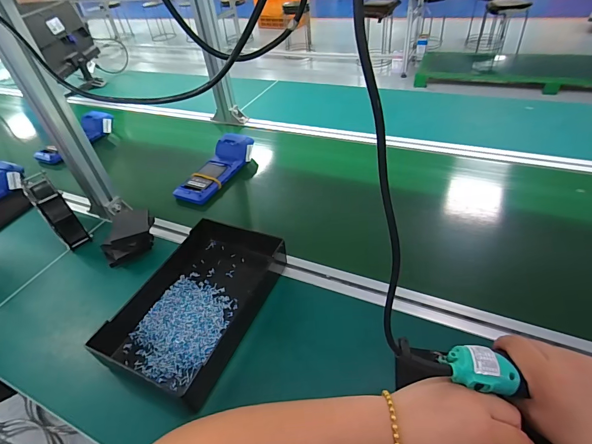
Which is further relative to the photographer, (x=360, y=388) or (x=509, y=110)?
(x=509, y=110)

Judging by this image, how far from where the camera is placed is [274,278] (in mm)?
537

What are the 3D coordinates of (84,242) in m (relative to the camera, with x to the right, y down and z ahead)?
(-0.399, 0.039, 0.653)

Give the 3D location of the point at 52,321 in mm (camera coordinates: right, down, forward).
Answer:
(-380, 154, 539)

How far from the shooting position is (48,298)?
575 mm

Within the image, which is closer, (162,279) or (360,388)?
(360,388)

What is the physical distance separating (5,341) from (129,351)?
0.21m

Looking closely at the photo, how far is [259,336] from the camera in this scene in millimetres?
473

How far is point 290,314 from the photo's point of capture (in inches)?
19.54

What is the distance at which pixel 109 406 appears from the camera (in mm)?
428

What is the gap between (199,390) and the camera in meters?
0.40

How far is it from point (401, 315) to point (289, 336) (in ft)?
0.56

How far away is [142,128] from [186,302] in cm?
133.2

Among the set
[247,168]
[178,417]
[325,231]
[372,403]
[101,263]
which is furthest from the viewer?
[325,231]

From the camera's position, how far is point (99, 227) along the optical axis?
2.269ft

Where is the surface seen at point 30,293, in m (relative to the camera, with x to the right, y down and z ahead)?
(-0.453, 0.123, 0.590)

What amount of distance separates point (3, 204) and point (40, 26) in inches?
29.37

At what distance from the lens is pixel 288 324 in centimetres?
48.5

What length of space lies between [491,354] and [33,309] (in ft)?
2.17

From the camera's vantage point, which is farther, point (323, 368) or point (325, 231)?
point (325, 231)

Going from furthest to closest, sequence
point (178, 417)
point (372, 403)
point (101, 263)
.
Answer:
point (101, 263), point (178, 417), point (372, 403)

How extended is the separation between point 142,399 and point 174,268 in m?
0.20

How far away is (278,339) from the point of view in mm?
469
